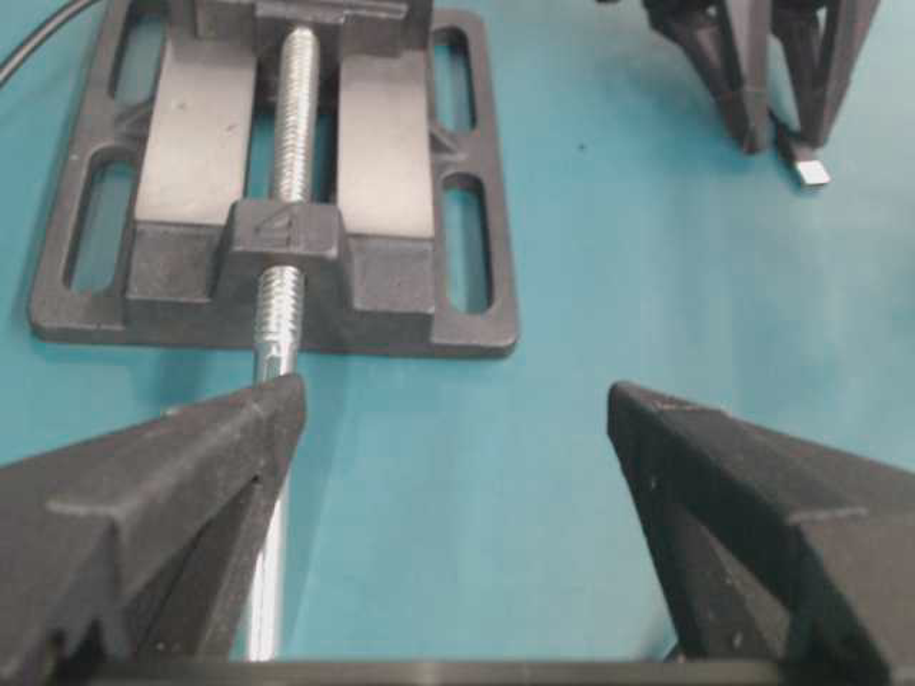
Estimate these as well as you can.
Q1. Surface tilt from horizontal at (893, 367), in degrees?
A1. around 0°

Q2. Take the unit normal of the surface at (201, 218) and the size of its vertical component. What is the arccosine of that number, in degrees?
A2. around 3°

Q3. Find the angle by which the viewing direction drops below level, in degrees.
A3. around 55°

